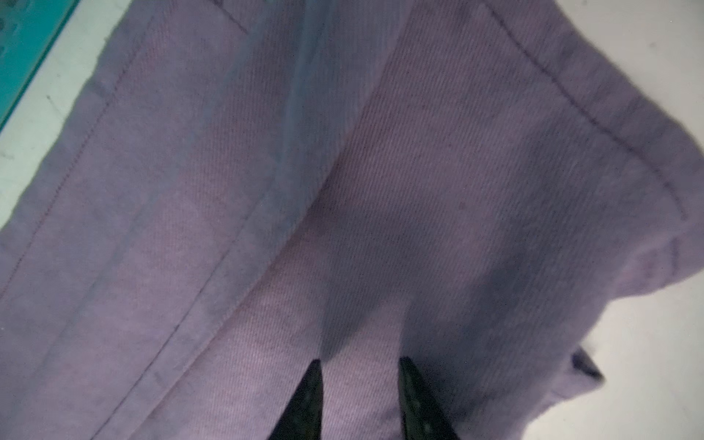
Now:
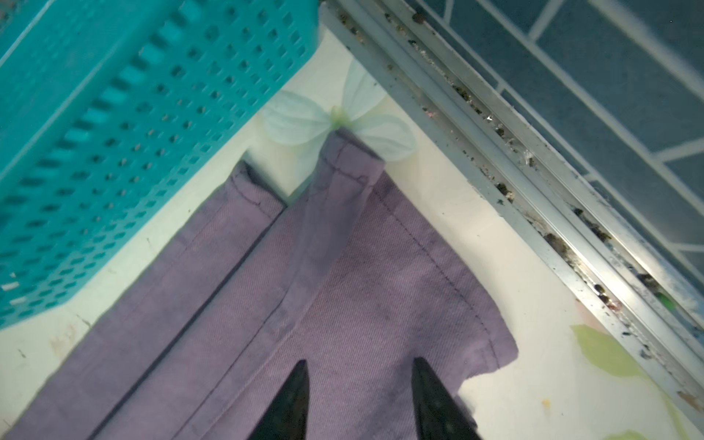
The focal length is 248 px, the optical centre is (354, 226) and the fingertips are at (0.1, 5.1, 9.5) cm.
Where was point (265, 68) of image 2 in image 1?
out of view
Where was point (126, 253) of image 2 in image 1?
[21, 125]
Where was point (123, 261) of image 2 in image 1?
[20, 138]
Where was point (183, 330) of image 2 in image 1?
[125, 240]
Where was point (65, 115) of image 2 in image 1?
out of view
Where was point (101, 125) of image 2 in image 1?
out of view
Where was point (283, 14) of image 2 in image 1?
out of view
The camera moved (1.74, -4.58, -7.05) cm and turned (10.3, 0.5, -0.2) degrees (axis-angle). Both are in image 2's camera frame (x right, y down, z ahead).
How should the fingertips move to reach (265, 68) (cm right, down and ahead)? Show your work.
Match in image 1: out of view, so can't triangulate
Depth ≈ 14.1 cm
Right of the camera ≈ -5.1 cm
Down from the camera ≈ -8.5 cm
Offset = (right, down, depth) − fingertips = (-5.1, -8.5, 14.1) − (0.1, 5.1, 9.5) = (-5.2, -13.6, 4.6) cm
Between the fingers? no
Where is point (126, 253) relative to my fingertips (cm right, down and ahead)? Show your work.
Match in image 1: (21, 125)
Lens distortion: small
With the camera's turn undone = (21, 125) rotated by (-10.3, -0.5, 0.2) degrees = (34, 172)
Disparity in x = 34 − 126 = -92 px
Pixels from centre = 34 − 354 = -320 px
Depth = (focal length × move right − pixels from centre × move ahead) ÷ disparity = (248 × 1.74 − (-320) × (-7.05)) ÷ (-92) = (431.52 − 2256) ÷ (-92) = -1824.48 ÷ (-92) = 19.8 cm
Right of the camera ≈ -18.3 cm
Down from the camera ≈ 2.0 cm
Offset = (right, down, depth) − fingertips = (-18.3, 2.0, 19.8) − (0.1, 5.1, 9.5) = (-18.4, -3.1, 10.3) cm
Between the fingers? no
